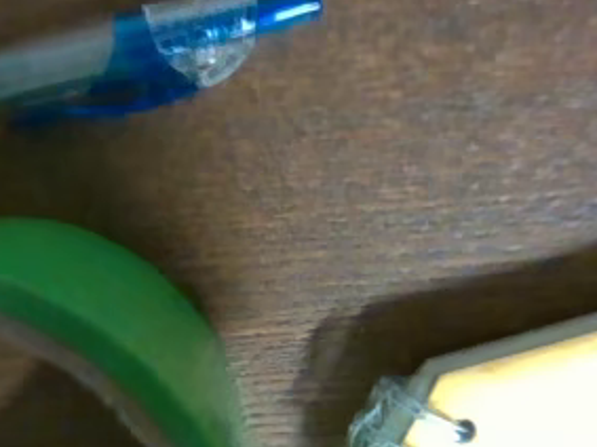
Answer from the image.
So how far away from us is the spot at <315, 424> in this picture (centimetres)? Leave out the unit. 13.0
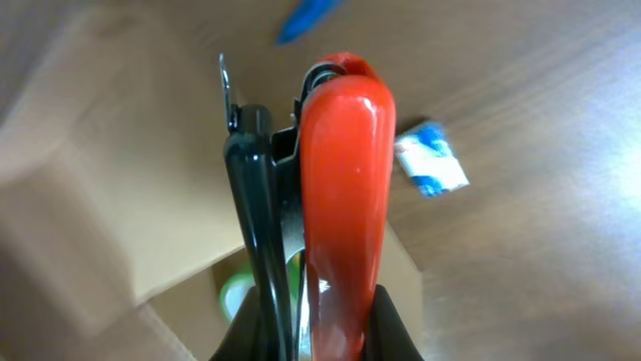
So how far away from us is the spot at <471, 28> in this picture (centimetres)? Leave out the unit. 21.4
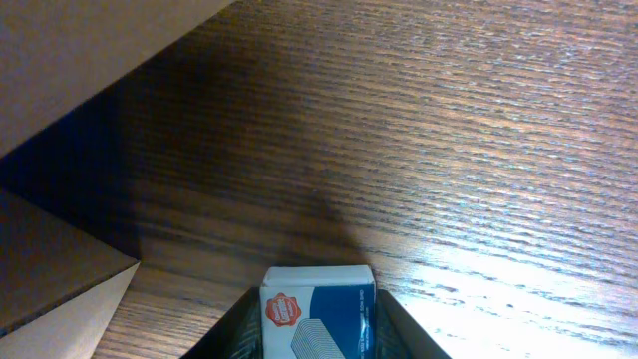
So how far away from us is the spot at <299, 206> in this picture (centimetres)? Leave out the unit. 9.7
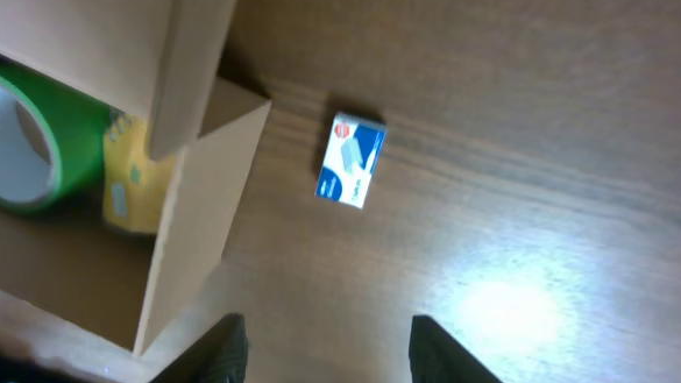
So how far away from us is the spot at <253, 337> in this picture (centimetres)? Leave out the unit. 31.8
